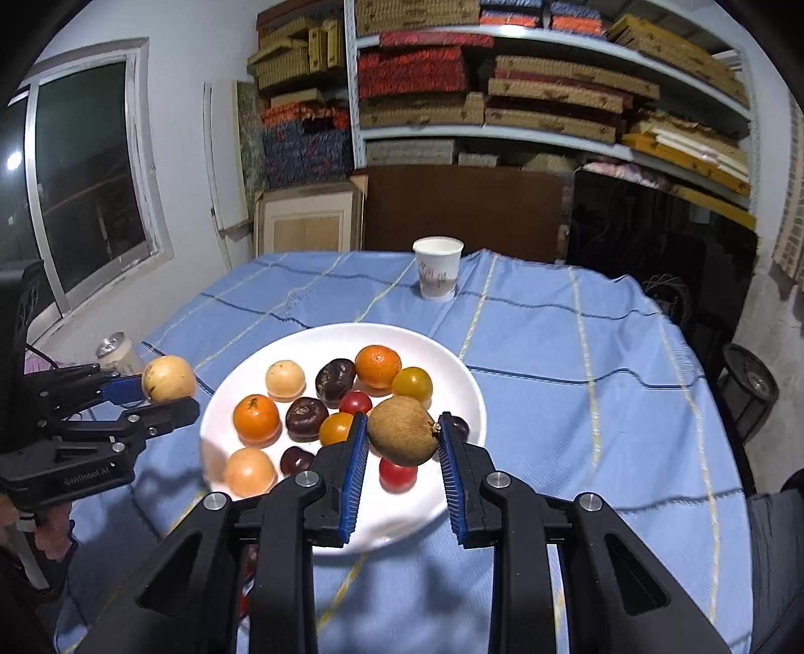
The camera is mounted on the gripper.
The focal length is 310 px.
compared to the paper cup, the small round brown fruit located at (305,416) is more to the left in this shot.
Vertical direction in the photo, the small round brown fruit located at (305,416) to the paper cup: up.
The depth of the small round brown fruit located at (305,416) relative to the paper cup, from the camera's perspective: closer.
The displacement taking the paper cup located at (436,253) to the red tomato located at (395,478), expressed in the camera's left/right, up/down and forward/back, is 5.2 centimeters to the left, 22.3 centimeters down and 20.6 centimeters back.
